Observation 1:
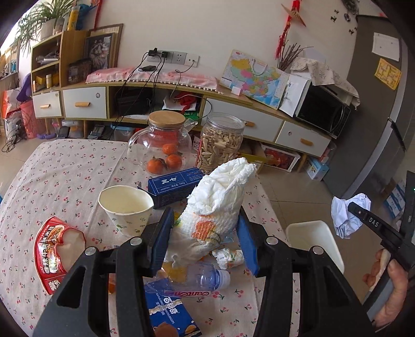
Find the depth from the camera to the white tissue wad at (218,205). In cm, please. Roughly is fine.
10 cm
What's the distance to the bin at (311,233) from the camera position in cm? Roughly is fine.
45 cm
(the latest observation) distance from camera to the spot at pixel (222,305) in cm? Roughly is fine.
18 cm
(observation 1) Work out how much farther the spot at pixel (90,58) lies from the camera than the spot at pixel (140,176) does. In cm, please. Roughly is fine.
35 cm
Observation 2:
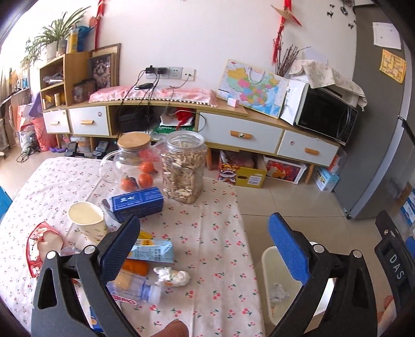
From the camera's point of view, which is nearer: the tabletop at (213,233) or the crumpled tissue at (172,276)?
the crumpled tissue
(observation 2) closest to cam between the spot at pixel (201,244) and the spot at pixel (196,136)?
the spot at pixel (201,244)
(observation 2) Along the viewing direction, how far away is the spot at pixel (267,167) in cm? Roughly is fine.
101 cm
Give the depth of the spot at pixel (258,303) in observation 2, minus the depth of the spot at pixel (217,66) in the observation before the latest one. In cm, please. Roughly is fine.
-68 cm
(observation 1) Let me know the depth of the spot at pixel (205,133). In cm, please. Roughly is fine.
33 cm
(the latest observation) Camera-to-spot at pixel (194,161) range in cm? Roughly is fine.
33 cm
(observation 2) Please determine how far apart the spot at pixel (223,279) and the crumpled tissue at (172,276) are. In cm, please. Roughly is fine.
9 cm
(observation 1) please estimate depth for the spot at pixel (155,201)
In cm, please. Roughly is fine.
28 cm
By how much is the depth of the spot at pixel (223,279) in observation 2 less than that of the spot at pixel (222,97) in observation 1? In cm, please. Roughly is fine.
52 cm
